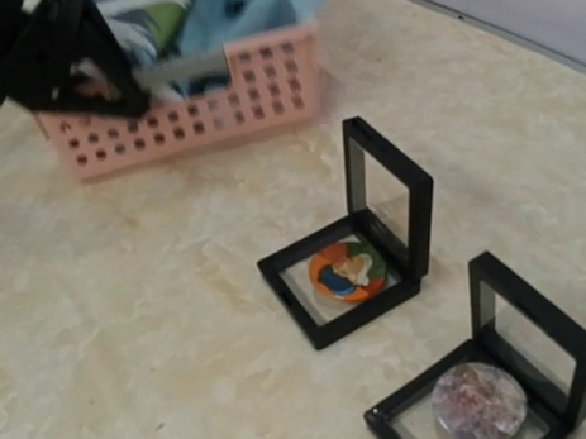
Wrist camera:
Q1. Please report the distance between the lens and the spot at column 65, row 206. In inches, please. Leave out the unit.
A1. 18.1

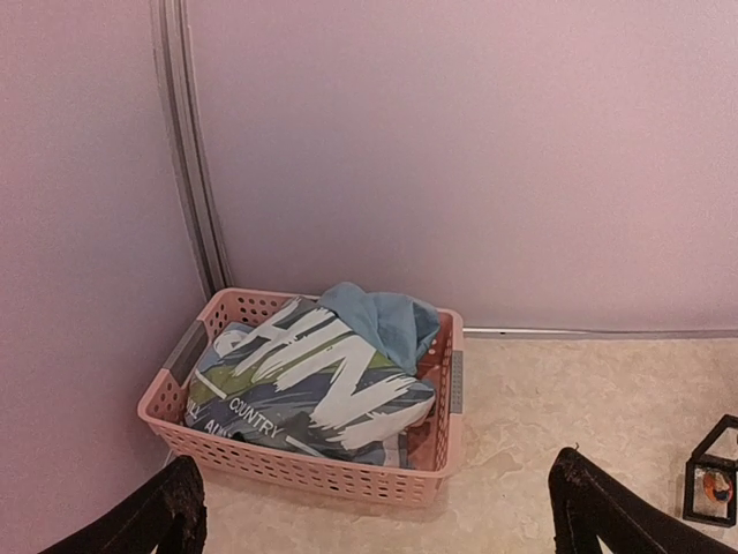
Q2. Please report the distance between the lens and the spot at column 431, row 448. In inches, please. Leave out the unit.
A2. 15.2

